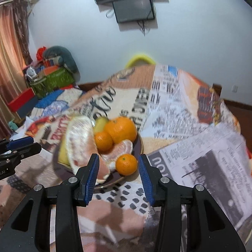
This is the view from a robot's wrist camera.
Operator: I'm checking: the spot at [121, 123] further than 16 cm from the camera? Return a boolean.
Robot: true
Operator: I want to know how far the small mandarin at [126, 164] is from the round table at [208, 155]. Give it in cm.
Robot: approx. 17.0 cm
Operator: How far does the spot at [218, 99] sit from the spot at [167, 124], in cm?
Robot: approx. 31.1 cm
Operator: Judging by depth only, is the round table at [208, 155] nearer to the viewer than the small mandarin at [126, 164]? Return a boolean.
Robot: false
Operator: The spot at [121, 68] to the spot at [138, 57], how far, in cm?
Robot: approx. 26.3 cm
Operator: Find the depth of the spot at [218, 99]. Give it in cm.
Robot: approx. 37.9 cm
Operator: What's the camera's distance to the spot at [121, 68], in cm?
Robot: approx. 134.3 cm
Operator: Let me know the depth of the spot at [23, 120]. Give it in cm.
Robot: approx. 75.9 cm
